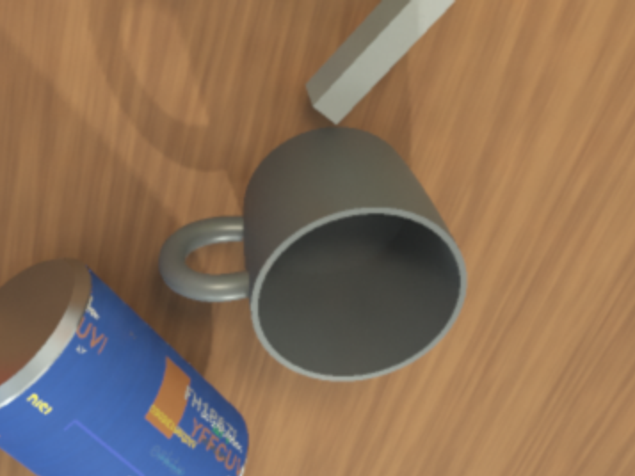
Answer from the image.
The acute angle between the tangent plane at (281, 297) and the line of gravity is 4 degrees.
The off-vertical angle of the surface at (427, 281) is 3 degrees.
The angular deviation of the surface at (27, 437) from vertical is 77 degrees.
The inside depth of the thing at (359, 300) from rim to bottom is 0.060 m.
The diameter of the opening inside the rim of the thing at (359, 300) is 0.071 m.
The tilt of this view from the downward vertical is 35 degrees.
